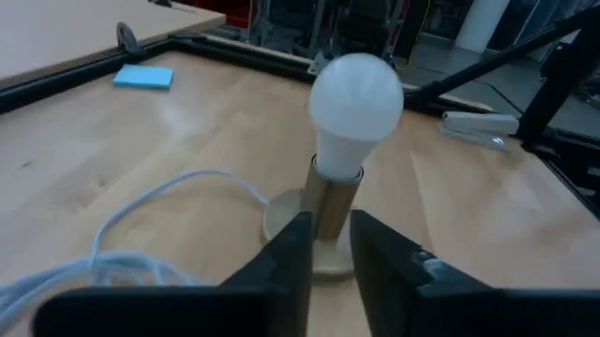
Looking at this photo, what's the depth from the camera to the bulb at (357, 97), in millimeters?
The bulb at (357, 97) lies at roughly 171 millimeters from the camera.
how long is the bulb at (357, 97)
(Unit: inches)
The span of the bulb at (357, 97) along its longest direction is 3.2 inches.
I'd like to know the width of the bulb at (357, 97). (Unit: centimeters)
The true width of the bulb at (357, 97) is 5.4 centimeters.
